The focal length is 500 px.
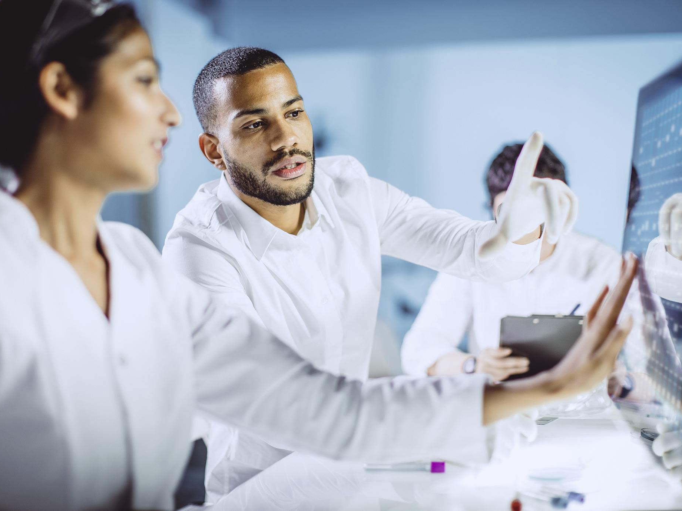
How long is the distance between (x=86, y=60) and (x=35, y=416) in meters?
0.49

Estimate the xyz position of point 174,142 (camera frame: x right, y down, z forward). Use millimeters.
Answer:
(-378, -257, 1129)

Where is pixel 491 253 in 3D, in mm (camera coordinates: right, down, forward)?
(308, -4, 1025)

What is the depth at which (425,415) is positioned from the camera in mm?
772

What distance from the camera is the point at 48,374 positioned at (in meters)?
0.68

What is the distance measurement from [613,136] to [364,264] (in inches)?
29.6

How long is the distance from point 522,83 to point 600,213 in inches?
16.6

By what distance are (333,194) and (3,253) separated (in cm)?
80

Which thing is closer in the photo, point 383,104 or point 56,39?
point 56,39

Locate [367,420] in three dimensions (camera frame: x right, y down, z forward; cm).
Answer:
(4, 26, 78)

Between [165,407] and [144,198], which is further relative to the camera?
[144,198]

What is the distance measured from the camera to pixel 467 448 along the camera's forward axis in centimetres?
77

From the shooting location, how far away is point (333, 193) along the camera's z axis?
133 centimetres

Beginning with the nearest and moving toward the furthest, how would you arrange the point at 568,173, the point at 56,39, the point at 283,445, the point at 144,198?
the point at 56,39, the point at 283,445, the point at 144,198, the point at 568,173

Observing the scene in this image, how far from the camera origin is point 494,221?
1.13 meters

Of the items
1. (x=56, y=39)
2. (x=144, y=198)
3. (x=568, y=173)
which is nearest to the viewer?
(x=56, y=39)

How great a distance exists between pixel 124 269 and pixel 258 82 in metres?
0.50

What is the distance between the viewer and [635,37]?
1.37 m

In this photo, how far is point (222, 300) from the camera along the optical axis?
102 cm

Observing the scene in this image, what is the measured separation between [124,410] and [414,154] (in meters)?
1.09

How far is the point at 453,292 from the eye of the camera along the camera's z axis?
171 cm

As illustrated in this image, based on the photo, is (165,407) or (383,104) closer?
(165,407)

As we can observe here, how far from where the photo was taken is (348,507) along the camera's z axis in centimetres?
97
